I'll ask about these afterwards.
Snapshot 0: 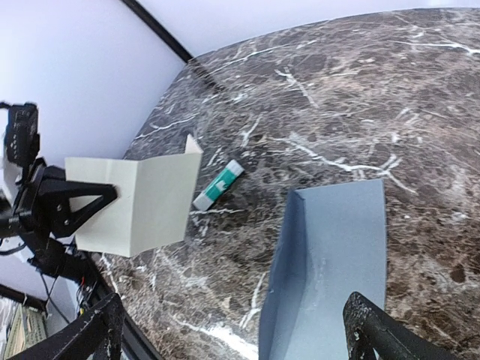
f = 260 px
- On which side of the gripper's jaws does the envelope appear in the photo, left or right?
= left
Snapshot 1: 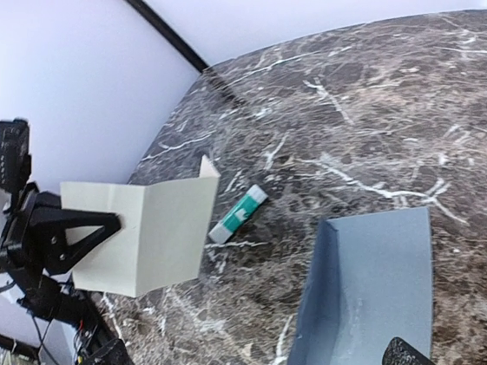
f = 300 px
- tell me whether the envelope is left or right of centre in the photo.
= left
